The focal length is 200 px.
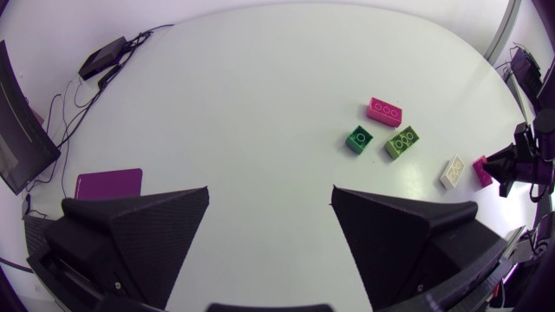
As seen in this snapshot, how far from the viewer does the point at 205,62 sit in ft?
1.399

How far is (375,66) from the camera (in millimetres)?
376

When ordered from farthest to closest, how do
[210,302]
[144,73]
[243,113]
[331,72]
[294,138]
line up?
[144,73]
[331,72]
[243,113]
[294,138]
[210,302]

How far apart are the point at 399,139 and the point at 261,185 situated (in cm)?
23.6

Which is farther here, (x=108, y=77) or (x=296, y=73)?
(x=108, y=77)

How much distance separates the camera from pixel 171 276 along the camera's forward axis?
0.063 metres

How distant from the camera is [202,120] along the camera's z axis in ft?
1.126

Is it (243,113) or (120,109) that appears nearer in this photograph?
(243,113)

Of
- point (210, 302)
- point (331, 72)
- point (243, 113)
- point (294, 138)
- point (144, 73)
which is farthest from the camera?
point (144, 73)

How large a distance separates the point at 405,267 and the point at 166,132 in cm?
38.6

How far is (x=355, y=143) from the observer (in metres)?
0.274

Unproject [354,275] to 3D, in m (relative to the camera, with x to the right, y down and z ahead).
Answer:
(0.116, 0.180, 0.201)

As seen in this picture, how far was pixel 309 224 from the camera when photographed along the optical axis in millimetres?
245

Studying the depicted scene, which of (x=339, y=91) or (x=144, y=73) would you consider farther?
(x=144, y=73)

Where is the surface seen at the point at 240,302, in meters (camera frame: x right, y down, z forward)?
(-0.037, 0.216, 0.198)

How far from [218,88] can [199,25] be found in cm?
34.2

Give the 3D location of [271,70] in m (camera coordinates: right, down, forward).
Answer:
(0.007, -0.145, 0.387)

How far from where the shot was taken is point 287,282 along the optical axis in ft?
0.683

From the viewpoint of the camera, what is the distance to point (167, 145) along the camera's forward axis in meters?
0.326

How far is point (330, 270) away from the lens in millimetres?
210

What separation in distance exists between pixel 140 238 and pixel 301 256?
228 mm

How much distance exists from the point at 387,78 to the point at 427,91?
112 millimetres

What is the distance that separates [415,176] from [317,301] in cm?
24.3
